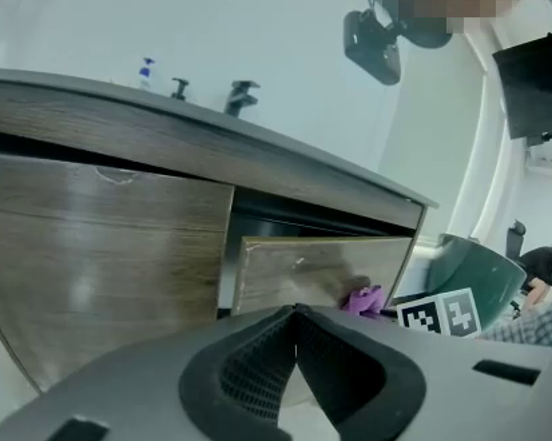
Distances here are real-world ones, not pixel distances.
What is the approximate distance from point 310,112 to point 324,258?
61.6 centimetres

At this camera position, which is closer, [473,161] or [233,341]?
[233,341]

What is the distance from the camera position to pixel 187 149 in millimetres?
188

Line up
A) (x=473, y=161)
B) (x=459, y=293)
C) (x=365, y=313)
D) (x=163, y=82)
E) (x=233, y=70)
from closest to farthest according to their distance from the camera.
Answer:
1. (x=459, y=293)
2. (x=365, y=313)
3. (x=163, y=82)
4. (x=233, y=70)
5. (x=473, y=161)

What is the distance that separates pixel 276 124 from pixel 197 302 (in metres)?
0.607

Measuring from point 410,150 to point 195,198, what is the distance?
1227 mm

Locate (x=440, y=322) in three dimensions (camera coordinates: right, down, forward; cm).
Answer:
(18.9, 12.4, 18.2)

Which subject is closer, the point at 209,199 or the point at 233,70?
the point at 209,199

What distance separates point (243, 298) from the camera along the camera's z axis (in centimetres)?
22.6

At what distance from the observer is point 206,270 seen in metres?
0.246

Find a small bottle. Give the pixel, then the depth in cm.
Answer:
[146,72], 44.7 cm

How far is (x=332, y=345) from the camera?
0.079 m

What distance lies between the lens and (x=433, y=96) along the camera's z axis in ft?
3.111

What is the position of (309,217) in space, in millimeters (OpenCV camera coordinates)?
(49, -5, 291)

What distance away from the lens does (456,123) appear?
3.722ft

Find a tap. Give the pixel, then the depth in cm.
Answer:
(242,98), 46.5 cm

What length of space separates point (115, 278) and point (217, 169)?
17.9 centimetres

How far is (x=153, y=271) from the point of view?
22.1 cm

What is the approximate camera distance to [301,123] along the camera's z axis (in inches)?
26.95
